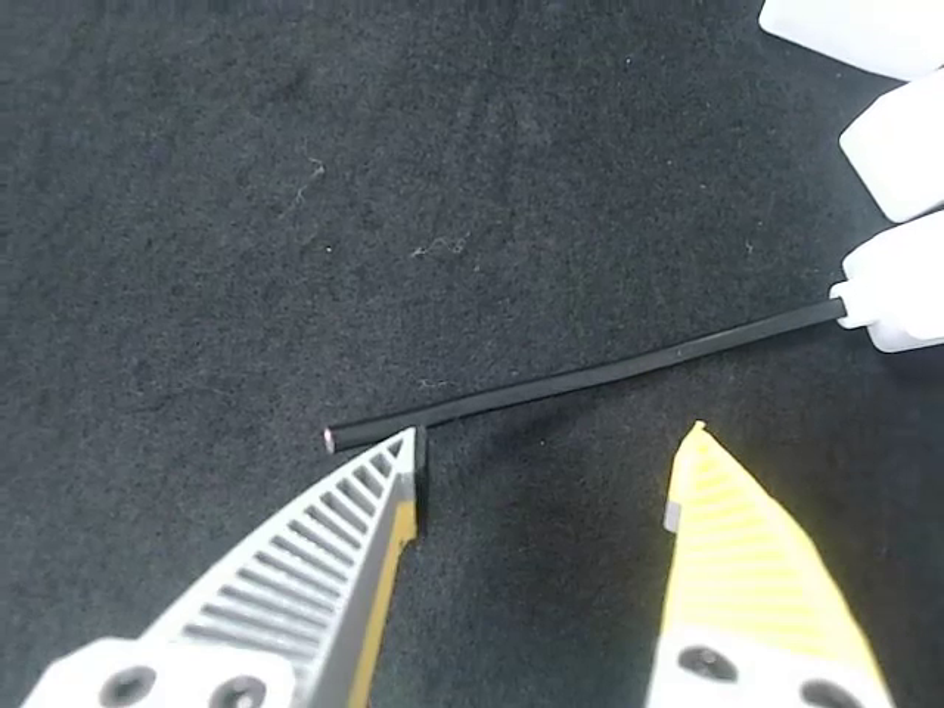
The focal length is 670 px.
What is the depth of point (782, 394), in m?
0.17
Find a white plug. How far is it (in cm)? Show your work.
Position in the image: (893, 288)
Edges: (887, 230), (887, 351)
Apparent size = 351 - 230 = 121 px
Actual size ~ 2.9 cm
Depth = focal length * actual size / apparent size = 670 * 2.9 / 121 = 16.1 cm
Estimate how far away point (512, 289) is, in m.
0.17
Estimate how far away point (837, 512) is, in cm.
16.0
